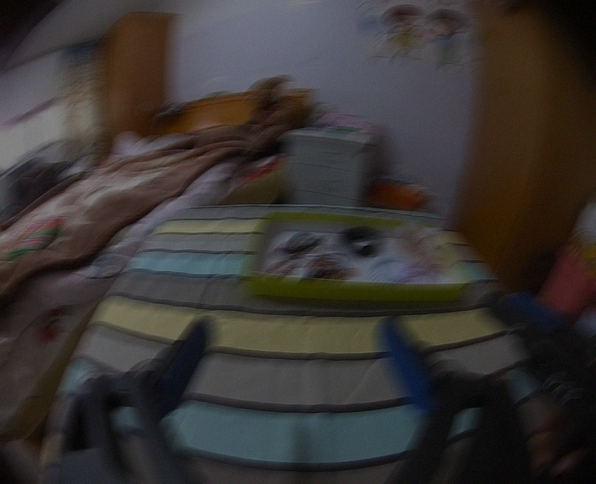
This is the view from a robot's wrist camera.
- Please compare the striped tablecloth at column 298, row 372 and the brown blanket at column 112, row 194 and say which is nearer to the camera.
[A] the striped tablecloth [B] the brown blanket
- [A] the striped tablecloth
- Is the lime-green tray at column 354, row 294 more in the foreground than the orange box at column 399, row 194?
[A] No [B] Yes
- [B] Yes
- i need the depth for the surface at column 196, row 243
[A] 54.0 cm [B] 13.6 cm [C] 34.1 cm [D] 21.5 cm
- [C] 34.1 cm
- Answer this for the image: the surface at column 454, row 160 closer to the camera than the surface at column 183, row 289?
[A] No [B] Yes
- [A] No
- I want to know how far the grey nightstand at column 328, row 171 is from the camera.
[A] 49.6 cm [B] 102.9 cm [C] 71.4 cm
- [B] 102.9 cm
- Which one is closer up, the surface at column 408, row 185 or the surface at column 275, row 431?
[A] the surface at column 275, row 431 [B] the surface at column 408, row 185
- [A] the surface at column 275, row 431
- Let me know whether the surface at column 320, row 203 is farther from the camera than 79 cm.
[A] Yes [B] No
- [A] Yes
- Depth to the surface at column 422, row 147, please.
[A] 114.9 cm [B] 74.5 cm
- [A] 114.9 cm
